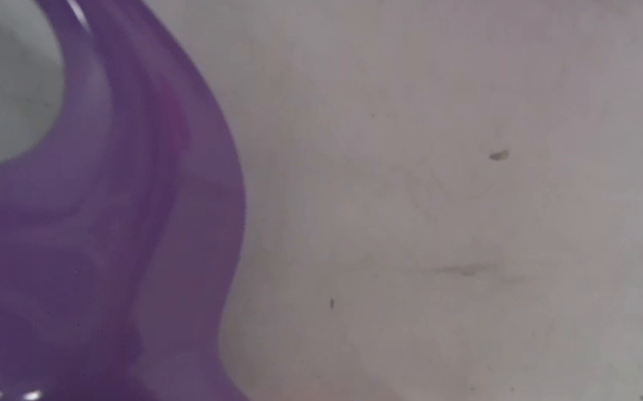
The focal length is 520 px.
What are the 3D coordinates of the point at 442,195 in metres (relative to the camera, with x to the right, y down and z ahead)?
(0.022, -0.001, 0.095)

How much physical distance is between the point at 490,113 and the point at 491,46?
0.01 meters

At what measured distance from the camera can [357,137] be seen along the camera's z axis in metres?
0.09

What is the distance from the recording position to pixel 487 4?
91 millimetres

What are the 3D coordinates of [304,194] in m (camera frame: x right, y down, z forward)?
(-0.003, -0.001, 0.089)

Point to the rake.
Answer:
(42, 281)

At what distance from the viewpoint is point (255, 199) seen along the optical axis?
0.09m

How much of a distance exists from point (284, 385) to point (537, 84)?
0.07 metres

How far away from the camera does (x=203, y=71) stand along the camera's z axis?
0.269ft

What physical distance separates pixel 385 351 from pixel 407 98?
0.04 metres

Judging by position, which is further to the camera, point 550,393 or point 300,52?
point 550,393

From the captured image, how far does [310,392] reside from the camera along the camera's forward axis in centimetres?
9.5

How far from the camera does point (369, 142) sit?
0.09m

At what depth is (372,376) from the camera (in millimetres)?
97

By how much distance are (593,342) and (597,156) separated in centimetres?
3.7

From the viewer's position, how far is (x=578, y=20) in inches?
3.76
